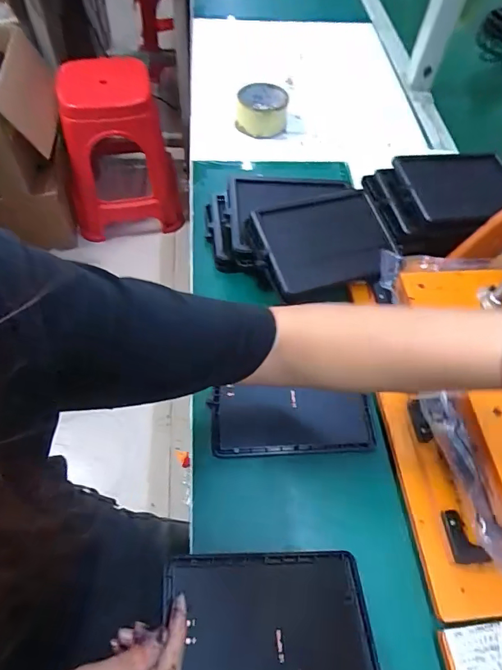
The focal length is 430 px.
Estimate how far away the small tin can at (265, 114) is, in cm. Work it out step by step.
Edge pixels: (262, 82), (262, 139)
Physical span ~ 9.3 cm
Span in pixels = 139 - 82 = 57 px
Distance from the camera = focal length * physical span / span in pixels = 430 * 9.3 / 57 = 70.2 cm
